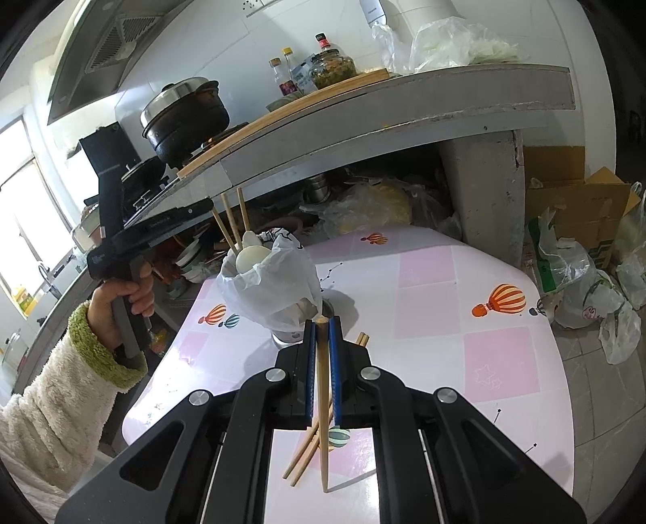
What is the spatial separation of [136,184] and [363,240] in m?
0.903

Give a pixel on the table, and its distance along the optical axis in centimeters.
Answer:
(428, 306), 34.0 centimeters

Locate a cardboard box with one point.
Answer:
(573, 210)

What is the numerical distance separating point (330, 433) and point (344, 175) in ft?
2.507

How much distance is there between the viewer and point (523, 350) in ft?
0.715

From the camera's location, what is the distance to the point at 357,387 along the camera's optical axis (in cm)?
7.8

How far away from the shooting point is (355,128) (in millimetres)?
303

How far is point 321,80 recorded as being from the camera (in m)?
0.525

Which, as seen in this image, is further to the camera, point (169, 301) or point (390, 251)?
point (169, 301)

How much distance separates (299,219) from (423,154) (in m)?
0.470

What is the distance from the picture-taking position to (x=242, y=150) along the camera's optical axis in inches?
14.39

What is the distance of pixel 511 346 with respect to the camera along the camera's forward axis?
0.230 metres

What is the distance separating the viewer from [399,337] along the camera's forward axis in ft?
1.069

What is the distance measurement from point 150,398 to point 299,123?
2.087ft

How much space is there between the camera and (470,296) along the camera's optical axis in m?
0.316

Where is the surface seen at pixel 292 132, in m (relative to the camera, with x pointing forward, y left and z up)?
(0.328, 0.040, 0.199)

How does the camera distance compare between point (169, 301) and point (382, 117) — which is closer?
point (382, 117)

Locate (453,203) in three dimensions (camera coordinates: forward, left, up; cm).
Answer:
(52.4, -32.2, 15.1)

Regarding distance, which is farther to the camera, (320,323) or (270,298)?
(270,298)
